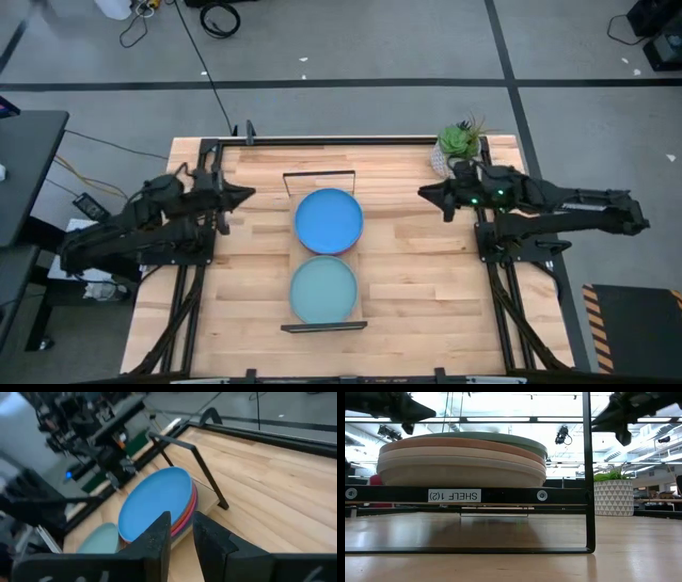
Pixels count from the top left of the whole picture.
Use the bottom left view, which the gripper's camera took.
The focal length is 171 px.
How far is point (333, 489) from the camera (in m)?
0.297
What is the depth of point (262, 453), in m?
0.440
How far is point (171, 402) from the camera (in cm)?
391.9
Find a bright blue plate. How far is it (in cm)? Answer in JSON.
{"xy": [155, 500], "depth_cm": 41.5}
